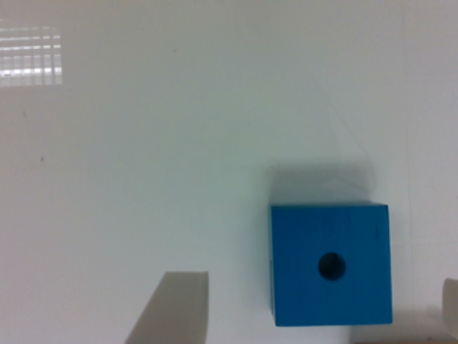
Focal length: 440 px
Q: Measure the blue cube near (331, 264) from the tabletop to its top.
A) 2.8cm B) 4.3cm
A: A) 2.8cm
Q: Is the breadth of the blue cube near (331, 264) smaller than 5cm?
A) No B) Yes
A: A) No
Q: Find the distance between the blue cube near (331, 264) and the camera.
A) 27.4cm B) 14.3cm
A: A) 27.4cm
